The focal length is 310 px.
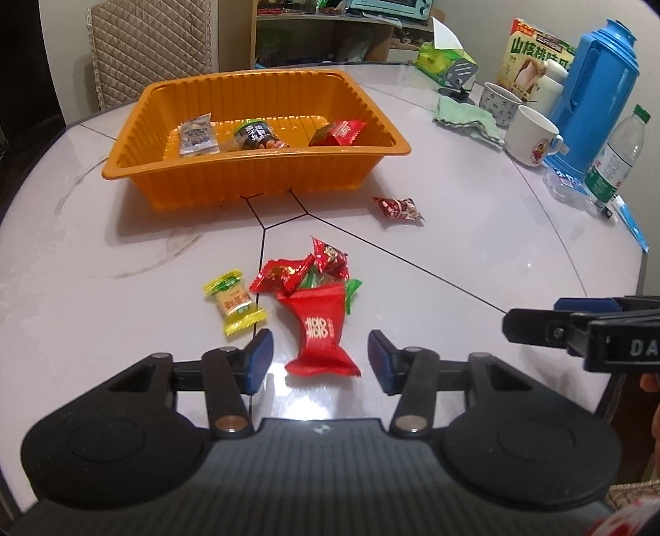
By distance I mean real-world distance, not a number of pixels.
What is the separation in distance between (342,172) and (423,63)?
0.588 meters

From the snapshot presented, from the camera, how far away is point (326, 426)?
6.0cm

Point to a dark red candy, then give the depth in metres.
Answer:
(398, 208), 0.287 metres

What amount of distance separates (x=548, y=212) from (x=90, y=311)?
1.845ft

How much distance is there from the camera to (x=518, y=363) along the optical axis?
0.222m

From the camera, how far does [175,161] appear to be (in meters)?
0.214

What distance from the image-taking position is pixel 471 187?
1.182 ft

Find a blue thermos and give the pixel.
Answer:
[594,91]

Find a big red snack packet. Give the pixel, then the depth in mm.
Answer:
(320, 330), 191 mm

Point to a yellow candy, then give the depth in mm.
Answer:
(234, 303), 211 mm

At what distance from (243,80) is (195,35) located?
2.546 ft

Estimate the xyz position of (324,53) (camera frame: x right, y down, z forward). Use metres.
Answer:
(0.013, -1.031, 1.285)

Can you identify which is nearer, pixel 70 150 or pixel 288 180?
pixel 288 180

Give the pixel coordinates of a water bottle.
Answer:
[617,157]

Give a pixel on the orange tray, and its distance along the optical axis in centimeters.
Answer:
(256,159), 22.9 centimeters

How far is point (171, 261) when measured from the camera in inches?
9.49

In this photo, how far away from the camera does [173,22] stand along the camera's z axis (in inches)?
27.86

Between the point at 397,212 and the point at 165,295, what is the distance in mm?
221

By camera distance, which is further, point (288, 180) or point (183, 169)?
point (288, 180)

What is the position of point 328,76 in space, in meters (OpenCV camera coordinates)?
(0.008, -0.253, 0.370)

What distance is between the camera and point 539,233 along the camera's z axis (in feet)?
1.082

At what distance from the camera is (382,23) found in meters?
0.929

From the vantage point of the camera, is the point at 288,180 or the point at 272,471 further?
the point at 288,180
